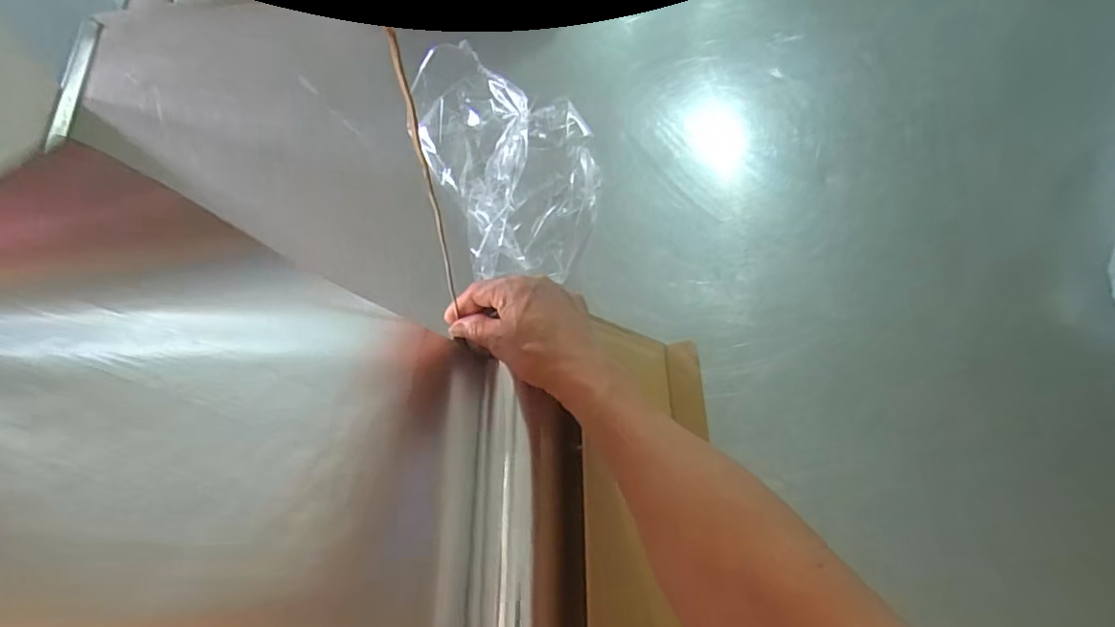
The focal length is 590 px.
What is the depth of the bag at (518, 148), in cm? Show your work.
Edges: (465, 41), (563, 283)
True size: about 30.9 cm
Apparent size = sqrt((563 - 465)^2 + (283 - 41)^2) = 261 px
Distance from the camera = focal length * true size / apparent size = 590 * 30.9 / 261 = 69.9 cm
